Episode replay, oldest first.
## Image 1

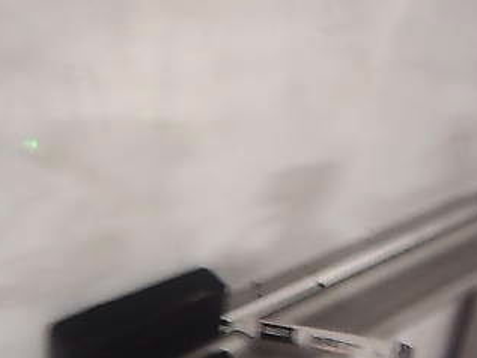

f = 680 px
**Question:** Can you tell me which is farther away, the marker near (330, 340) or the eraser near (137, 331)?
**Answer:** the marker

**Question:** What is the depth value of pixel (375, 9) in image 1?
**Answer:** roughly 49.5 centimeters

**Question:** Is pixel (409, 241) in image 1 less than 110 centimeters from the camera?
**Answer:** yes

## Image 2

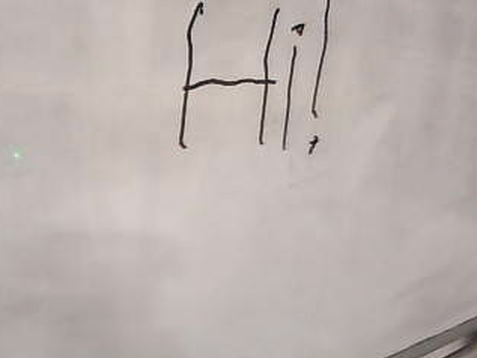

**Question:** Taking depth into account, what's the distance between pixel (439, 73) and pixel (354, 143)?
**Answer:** roughly 10.7 centimeters

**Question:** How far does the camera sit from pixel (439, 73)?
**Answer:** roughly 58.1 centimeters

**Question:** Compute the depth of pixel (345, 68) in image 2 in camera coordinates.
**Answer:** roughly 50.0 centimeters

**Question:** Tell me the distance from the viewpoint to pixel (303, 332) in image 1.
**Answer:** roughly 51.8 centimeters

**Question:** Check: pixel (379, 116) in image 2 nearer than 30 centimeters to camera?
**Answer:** no

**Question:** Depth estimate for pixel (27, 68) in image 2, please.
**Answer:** roughly 33.4 centimeters

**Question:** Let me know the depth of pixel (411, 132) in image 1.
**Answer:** roughly 59.8 centimeters

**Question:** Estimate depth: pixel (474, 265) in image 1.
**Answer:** roughly 65.3 centimeters

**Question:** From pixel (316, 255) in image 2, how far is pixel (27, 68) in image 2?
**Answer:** roughly 29.5 centimeters

